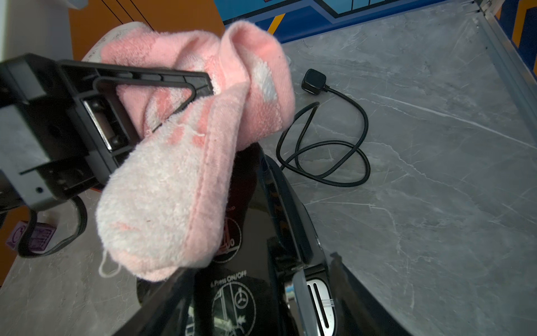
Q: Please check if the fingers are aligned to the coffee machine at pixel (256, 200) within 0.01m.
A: no
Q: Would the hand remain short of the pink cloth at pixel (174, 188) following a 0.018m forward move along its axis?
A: no
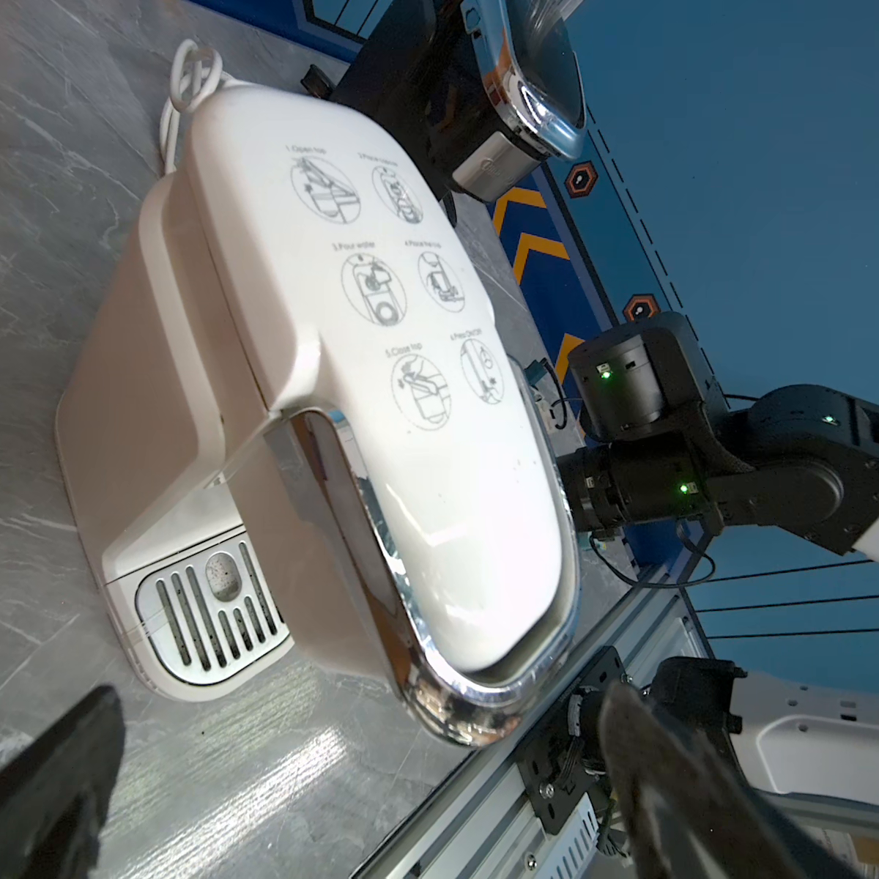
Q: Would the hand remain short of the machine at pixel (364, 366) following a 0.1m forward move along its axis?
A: no
